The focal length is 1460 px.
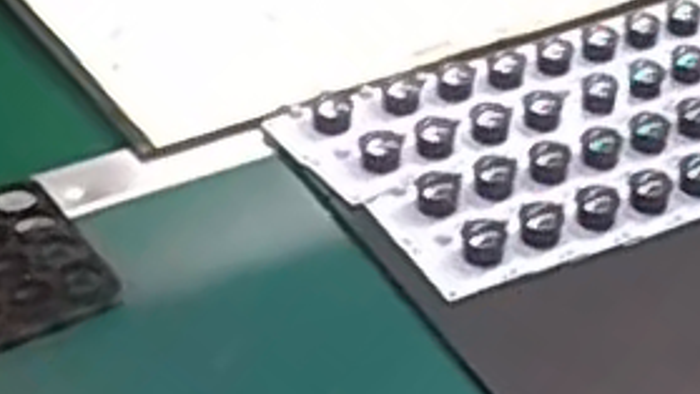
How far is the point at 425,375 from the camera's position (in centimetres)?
66.2

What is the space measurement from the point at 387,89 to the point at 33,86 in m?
0.189

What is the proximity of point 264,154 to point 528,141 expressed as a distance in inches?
5.51

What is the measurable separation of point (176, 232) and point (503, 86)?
0.210 m

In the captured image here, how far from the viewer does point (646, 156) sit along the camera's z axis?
0.767m

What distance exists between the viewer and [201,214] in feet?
2.399

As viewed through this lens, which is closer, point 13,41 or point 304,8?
point 13,41

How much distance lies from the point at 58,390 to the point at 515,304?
211mm

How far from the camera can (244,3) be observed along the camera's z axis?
38.87 inches

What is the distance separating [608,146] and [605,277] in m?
0.096

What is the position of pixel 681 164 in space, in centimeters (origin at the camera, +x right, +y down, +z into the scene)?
(17.4, -1.8, 75.5)

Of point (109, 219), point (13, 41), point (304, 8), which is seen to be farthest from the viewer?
point (304, 8)

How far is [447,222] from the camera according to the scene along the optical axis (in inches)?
28.04

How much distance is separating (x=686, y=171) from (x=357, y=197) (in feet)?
0.568

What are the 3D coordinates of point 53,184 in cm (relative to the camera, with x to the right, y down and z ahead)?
(-14.7, -0.6, 75.6)

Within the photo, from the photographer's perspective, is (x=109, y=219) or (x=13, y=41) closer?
(x=109, y=219)

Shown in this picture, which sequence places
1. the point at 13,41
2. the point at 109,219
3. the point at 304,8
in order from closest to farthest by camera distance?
the point at 109,219 < the point at 13,41 < the point at 304,8

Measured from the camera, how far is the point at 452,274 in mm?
697

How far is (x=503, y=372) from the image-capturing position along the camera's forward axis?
63.3 cm

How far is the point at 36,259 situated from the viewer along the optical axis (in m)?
0.692

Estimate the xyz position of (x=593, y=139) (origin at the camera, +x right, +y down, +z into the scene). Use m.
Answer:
(0.129, -0.031, 0.767)

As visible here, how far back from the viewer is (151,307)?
697 millimetres

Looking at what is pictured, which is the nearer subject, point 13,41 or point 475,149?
point 475,149
